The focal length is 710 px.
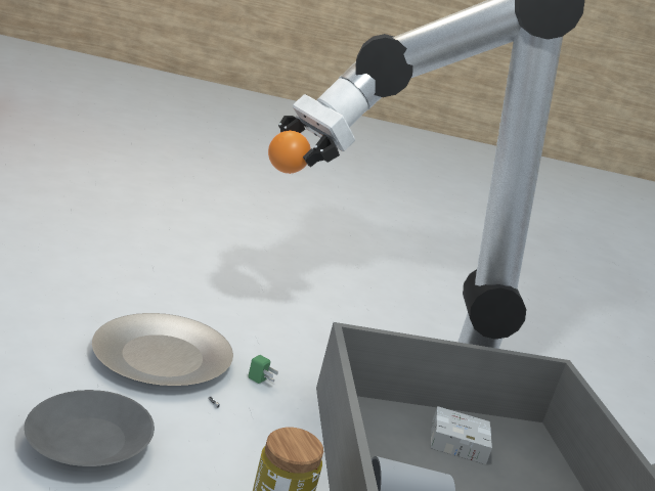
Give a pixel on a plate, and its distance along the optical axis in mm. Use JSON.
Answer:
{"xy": [89, 428], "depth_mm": 912}

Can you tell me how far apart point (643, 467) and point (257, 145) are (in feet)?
6.11

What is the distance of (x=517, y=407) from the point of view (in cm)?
116.4

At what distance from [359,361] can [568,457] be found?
1.158ft

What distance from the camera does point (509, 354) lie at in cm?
112.4

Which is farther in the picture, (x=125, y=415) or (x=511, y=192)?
(x=511, y=192)

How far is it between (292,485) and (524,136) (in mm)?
604

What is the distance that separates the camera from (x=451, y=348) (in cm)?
111.0

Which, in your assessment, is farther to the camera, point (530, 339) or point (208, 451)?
point (530, 339)

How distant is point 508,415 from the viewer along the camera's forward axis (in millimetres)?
1168

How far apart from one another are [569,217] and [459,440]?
1.77 meters

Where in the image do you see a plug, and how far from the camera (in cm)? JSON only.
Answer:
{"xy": [261, 369], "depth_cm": 109.1}

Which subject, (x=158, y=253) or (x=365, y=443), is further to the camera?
(x=158, y=253)

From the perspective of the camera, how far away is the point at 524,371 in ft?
3.74

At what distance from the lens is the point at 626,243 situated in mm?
2433

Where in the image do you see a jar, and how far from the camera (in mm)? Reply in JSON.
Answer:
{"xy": [290, 461], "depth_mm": 750}

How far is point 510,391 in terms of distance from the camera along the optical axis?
115.0 cm

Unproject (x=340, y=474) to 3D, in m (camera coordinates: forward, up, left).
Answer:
(0.869, -0.281, -0.016)

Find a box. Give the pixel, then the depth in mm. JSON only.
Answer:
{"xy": [461, 435], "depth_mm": 1033}

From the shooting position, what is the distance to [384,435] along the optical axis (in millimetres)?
1044

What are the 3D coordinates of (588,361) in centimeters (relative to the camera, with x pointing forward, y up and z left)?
(145.7, -24.1, -54.2)
